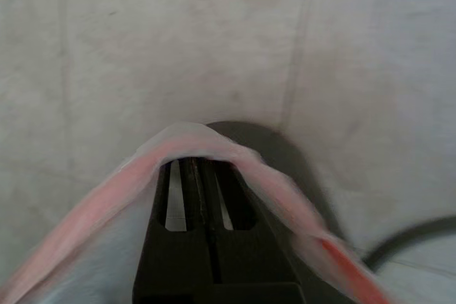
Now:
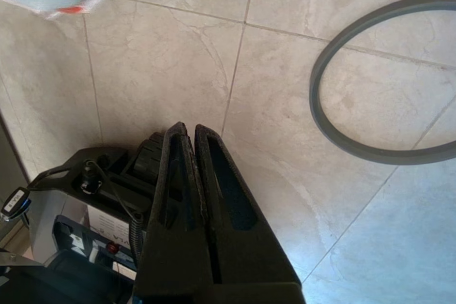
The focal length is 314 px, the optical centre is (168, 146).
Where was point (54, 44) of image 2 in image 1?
[34, 230]
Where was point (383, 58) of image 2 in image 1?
[448, 281]
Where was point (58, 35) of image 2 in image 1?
[40, 221]
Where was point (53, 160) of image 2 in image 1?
out of view
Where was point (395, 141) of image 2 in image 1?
out of view
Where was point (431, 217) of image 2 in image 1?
out of view
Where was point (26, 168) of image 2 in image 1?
out of view
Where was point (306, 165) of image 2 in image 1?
out of view
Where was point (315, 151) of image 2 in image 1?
out of view
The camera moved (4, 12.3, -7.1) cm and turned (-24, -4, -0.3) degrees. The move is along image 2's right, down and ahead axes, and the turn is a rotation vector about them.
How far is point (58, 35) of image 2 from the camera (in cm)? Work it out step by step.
Same point in image 1: (40, 221)
Lens distortion: small
With the camera's turn undone = (40, 221) rotated by (24, 4, 0.3) degrees = (66, 87)
Parallax in y = 87 − 35 = 52 px
Pixels from centre = 87 − 146 = -59 px
Depth = (focal length × move down − pixels from centre × move ahead) / parallax = (314 × 12.3 − (-59) × (-7.1)) / 52 = (3862.2 − 418.9) / 52 = 3443.3 / 52 = 66.2 cm
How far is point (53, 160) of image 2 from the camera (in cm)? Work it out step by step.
Same point in image 1: out of view, so can't triangulate
Depth by eye ≈ 101.4 cm
